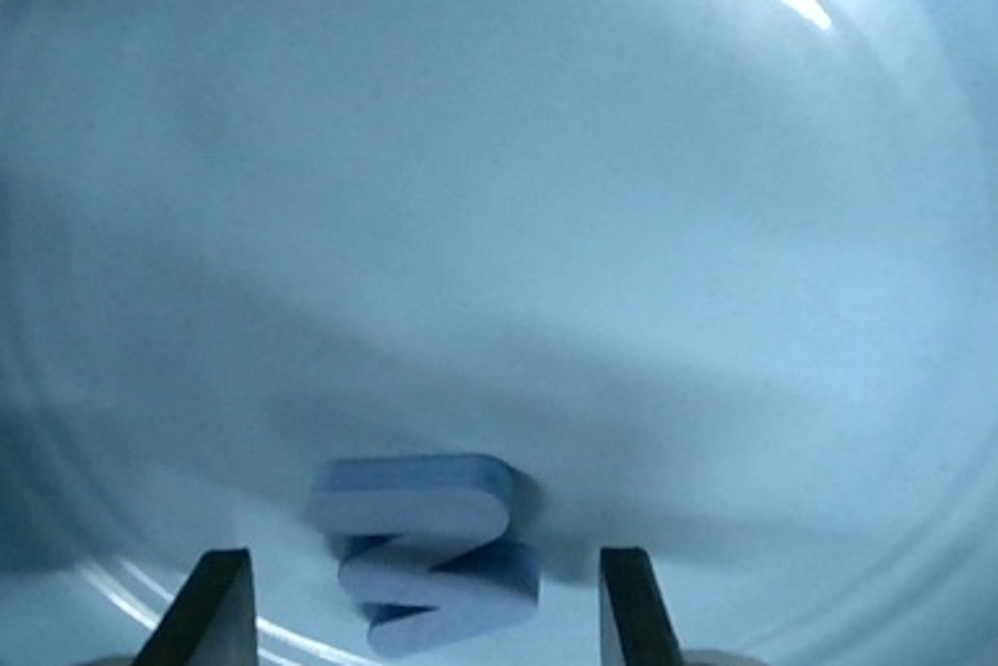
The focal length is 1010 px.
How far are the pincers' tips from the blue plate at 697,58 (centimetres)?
~10 cm
